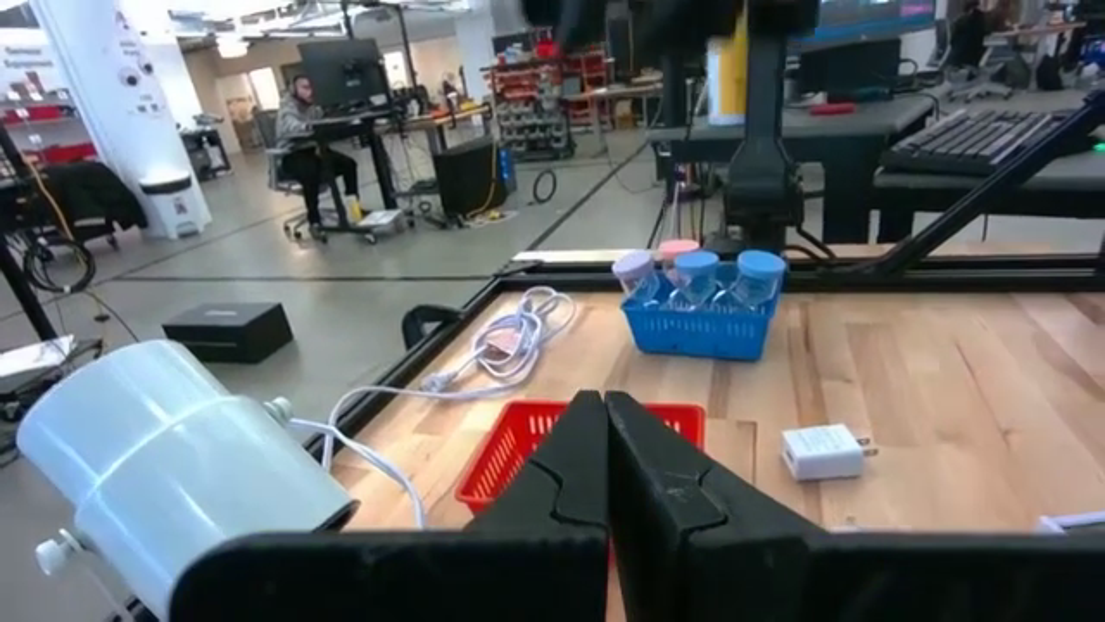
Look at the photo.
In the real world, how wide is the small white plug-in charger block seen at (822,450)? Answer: 3.7 cm
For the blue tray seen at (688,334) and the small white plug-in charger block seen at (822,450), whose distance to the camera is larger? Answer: the blue tray
